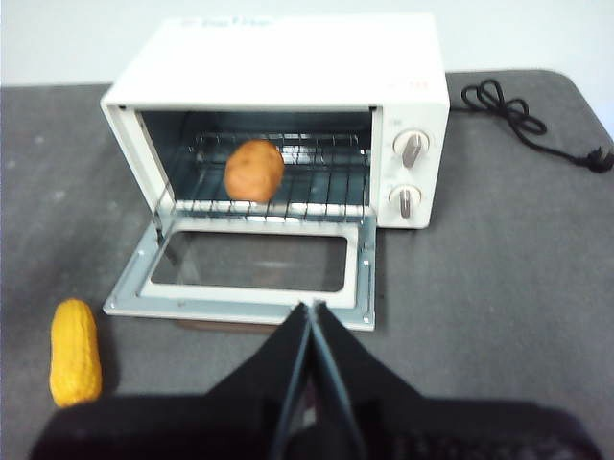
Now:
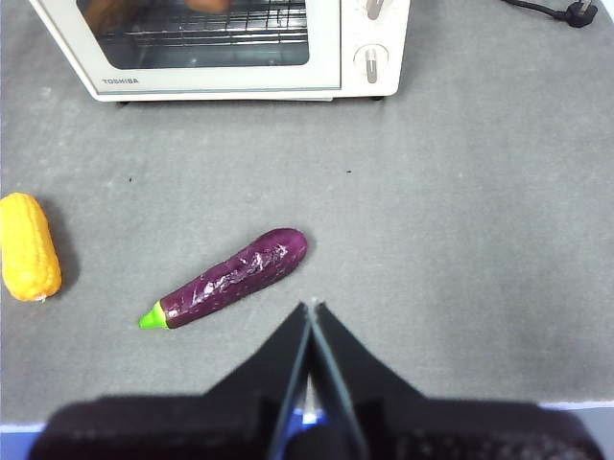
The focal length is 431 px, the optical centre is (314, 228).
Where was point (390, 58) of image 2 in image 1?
[423, 198]
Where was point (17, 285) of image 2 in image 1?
[62, 392]
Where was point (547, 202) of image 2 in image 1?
[579, 343]
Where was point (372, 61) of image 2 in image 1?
[406, 200]
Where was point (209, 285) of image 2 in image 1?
hidden
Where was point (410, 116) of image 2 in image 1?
[440, 247]
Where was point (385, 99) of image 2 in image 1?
[417, 231]
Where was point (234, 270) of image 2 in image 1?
hidden
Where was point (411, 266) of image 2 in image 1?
hidden
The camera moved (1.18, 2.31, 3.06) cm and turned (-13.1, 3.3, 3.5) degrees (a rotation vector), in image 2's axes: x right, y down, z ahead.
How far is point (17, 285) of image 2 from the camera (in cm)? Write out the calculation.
Match in image 1: (62, 392)
Lens distortion: small
Corrected for the turn = (62, 392) rotated by (13.1, -3.3, -3.5) degrees = (52, 305)
Parallax in x = 52 - 17 = 35 px
Pixels from centre = 52 - 314 = -262 px
Depth = (focal length * move right - pixels from centre * move ahead) / parallax = (431 * 1.18 - (-262) * 3.06) / 35 = (508.58 - (-801.72)) / 35 = 1310.3 / 35 = 37.4 cm
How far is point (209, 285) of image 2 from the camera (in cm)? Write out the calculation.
Match in image 1: hidden, so can't triangulate
Depth by eye: about 38.0 cm
